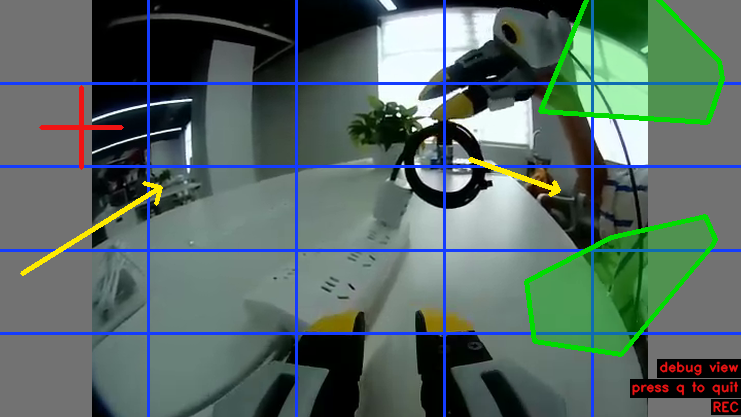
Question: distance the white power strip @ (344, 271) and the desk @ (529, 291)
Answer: 17.7 centimetres.

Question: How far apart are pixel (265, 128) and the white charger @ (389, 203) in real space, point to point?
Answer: 401.6 centimetres.

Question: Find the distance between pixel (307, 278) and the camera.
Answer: 17.4 centimetres.

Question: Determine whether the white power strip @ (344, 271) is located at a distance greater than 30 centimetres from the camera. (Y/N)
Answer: N.

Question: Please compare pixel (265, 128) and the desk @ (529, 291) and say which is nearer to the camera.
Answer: The desk @ (529, 291).

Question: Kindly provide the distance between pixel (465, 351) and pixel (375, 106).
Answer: 113.8 centimetres.

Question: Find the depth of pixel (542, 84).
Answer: 17.2 centimetres.

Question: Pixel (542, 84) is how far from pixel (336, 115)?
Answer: 304.1 centimetres.

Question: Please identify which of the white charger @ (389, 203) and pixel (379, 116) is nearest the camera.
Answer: The white charger @ (389, 203).

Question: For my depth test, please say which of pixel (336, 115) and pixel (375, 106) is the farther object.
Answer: Pixel (336, 115).

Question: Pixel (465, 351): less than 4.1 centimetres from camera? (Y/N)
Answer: N.

